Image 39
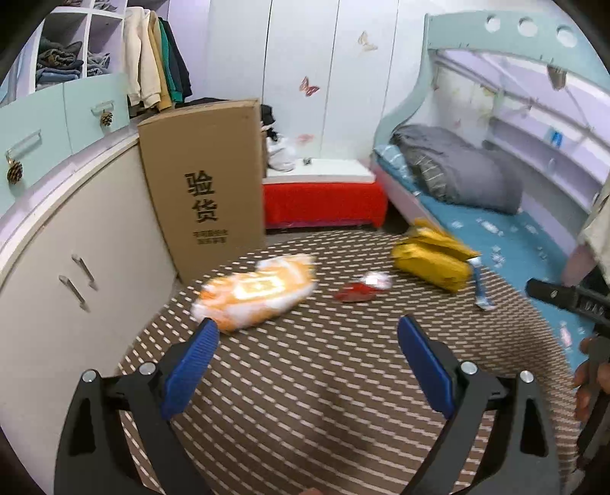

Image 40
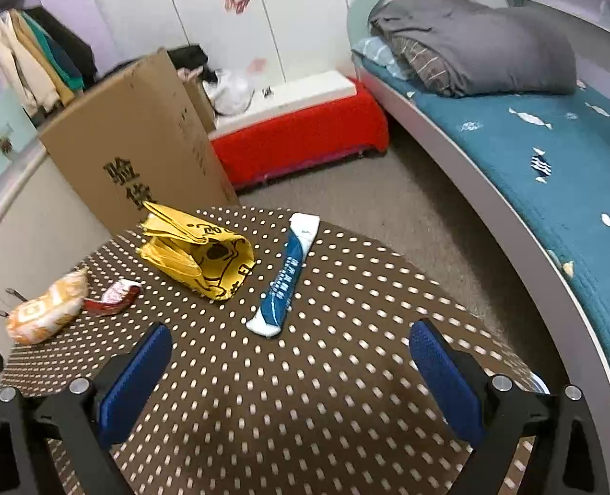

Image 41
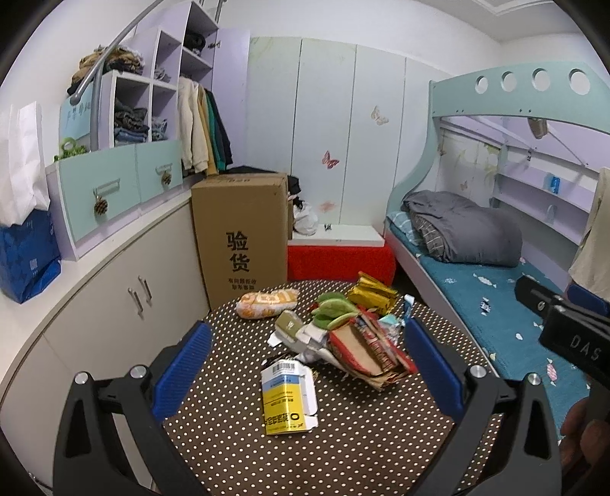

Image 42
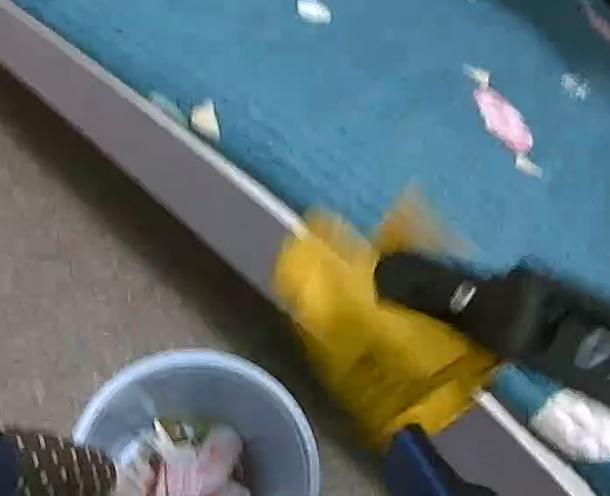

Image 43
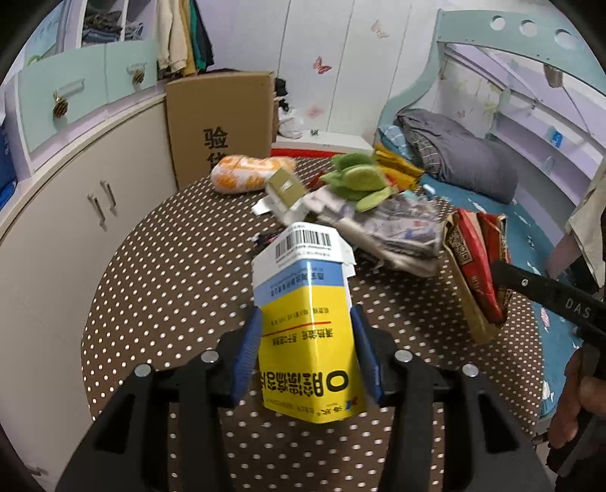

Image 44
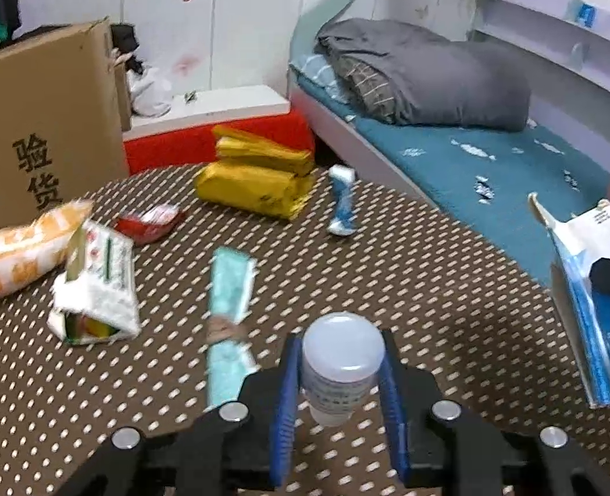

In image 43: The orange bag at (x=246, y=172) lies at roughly 0.27m from the camera.
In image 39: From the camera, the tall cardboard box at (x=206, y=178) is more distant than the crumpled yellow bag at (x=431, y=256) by 0.53m.
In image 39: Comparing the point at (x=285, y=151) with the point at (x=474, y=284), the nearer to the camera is the point at (x=474, y=284).
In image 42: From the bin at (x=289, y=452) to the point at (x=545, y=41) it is 0.71m.
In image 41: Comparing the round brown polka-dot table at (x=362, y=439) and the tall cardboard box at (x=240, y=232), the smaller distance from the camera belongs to the round brown polka-dot table.
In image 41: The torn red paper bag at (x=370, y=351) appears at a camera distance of 0.28m.
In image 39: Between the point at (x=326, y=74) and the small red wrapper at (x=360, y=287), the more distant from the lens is the point at (x=326, y=74).
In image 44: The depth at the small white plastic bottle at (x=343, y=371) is 0.10m.
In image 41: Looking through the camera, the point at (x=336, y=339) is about 0.31m away.
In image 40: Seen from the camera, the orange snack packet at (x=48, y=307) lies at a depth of 0.22m.
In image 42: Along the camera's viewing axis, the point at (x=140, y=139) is 0.55m out.
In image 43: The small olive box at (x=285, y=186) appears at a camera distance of 0.25m.
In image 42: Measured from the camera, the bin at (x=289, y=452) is 0.56m away.
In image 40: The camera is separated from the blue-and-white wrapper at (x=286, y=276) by 0.21m.
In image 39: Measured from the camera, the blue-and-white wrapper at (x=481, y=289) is 0.24m away.
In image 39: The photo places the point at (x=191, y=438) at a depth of 0.12m.
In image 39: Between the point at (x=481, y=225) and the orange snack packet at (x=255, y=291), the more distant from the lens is the point at (x=481, y=225).
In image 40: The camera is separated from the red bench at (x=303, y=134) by 1.24m.
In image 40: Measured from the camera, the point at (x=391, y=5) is 1.01m away.
